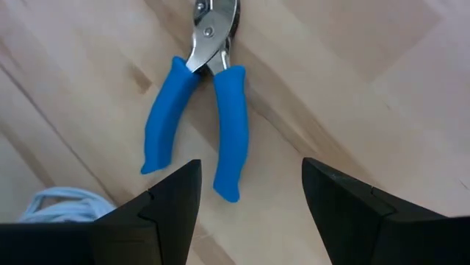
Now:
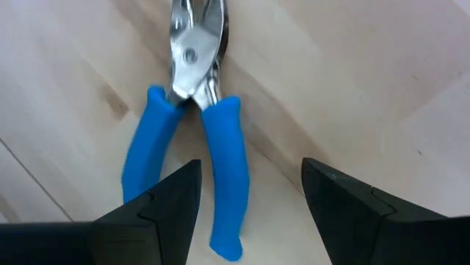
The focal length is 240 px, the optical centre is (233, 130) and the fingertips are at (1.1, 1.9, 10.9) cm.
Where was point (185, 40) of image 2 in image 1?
[204, 21]
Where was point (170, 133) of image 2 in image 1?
[186, 97]
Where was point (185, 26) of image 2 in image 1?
[205, 10]
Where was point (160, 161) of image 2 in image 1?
[175, 123]
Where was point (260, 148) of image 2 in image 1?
[260, 110]
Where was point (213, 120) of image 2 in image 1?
[222, 83]
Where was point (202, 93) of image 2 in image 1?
[215, 60]
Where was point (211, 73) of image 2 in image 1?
[224, 46]
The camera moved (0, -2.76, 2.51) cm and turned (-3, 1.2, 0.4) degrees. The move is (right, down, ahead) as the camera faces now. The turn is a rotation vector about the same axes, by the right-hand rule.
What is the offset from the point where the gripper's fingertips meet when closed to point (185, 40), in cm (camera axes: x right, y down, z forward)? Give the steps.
Match in image 1: (204, 21)
Lens distortion: small
Without the rotation = (204, 21) rotated by (3, -1.2, -0.4) degrees = (197, 5)
Parallax in y = 5 - 40 = -35 px
Pixels from centre = 5 - 130 = -125 px
Depth = (focal length × move down - pixels from centre × move ahead) / parallax = (240 × (-2.76) - (-125) × 2.51) / (-35) = (-662.4 - (-313.75)) / (-35) = -348.65 / (-35) = 10.0 cm
Right of the camera = (x - centre x) × depth / focal length = (185 - 233) × 10.0 / 240 = -2.0 cm
Down from the camera = (y - centre y) × depth / focal length = (40 - 130) × 10.0 / 240 = -3.8 cm
From the fingertips = (right, down, depth) - fingertips = (-2.0, -3.8, 10.0) - (1.1, 1.9, 10.9) = (-3.1, -5.7, -0.9) cm
Would the fingertips close on that exact spot? no
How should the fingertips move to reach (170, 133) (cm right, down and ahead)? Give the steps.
Match in image 1: (186, 97)
Lens distortion: small
Without the rotation = (186, 97) rotated by (3, -1.2, -0.4) degrees = (180, 84)
Parallax in y = 84 - 133 = -49 px
Pixels from centre = 84 - 130 = -46 px
Depth = (focal length × move down - pixels from centre × move ahead) / parallax = (240 × (-2.76) - (-46) × 2.51) / (-49) = (-662.4 - (-115.46)) / (-49) = -546.94 / (-49) = 11.2 cm
Right of the camera = (x - centre x) × depth / focal length = (170 - 233) × 11.2 / 240 = -2.9 cm
Down from the camera = (y - centre y) × depth / focal length = (133 - 130) × 11.2 / 240 = 0.1 cm
From the fingertips = (right, down, depth) - fingertips = (-2.9, 0.1, 11.2) - (1.1, 1.9, 10.9) = (-4.0, -1.8, 0.3) cm
Would the fingertips close on that exact spot? maybe
